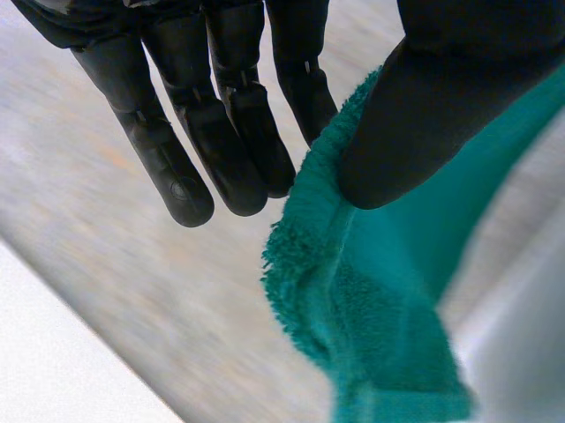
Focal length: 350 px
the surface at (490, 368) camera distance: 16 in
sensor-to-surface at (81, 84) distance: 23 in
direct distance the surface at (40, 281)–the surface at (81, 84): 13 in
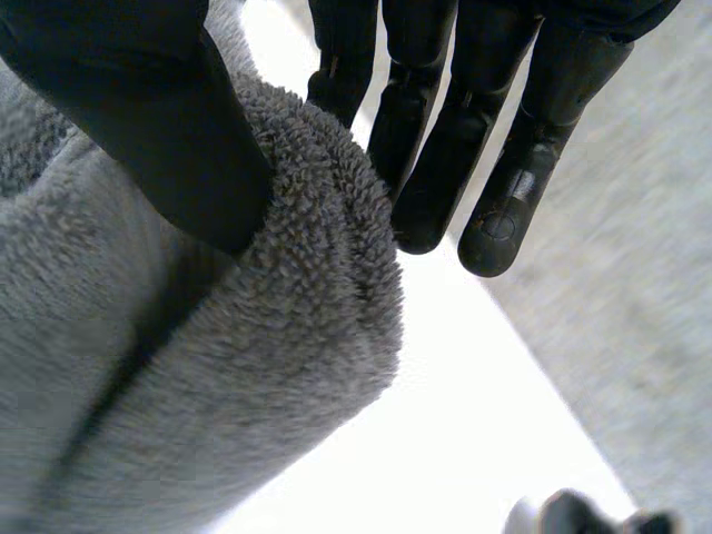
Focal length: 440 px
the surface at (553, 428) camera distance: 23 in
sensor-to-surface at (636, 178) distance: 22 in
direct distance the surface at (635, 107)–the surface at (594, 221): 6 in
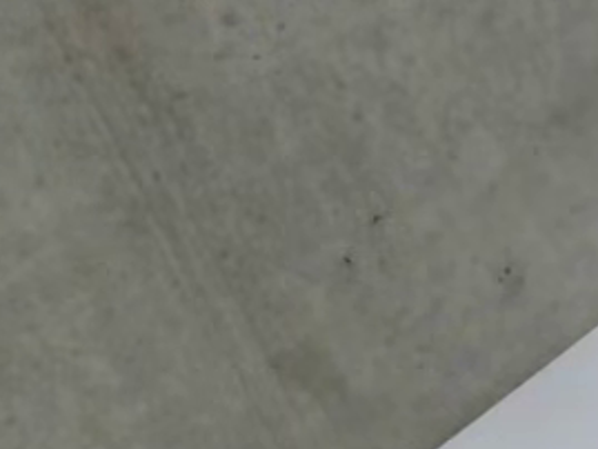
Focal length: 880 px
the surface at (561, 152) camera distance: 29 in
sensor-to-surface at (223, 256) distance: 25 in
direct distance the surface at (516, 178)–the surface at (225, 445): 12 in
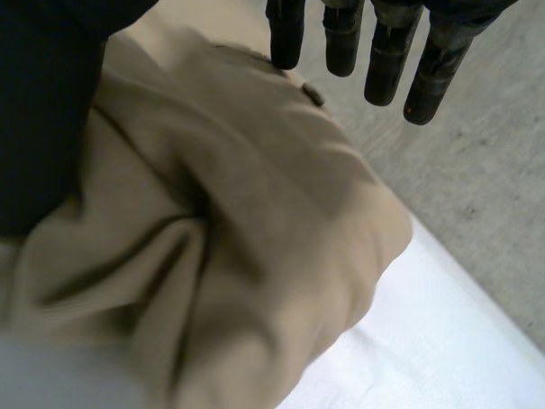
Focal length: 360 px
the surface at (372, 145) camera distance: 28 in
sensor-to-surface at (513, 6) distance: 23 in
direct distance the surface at (502, 158)–the surface at (457, 332): 16 in
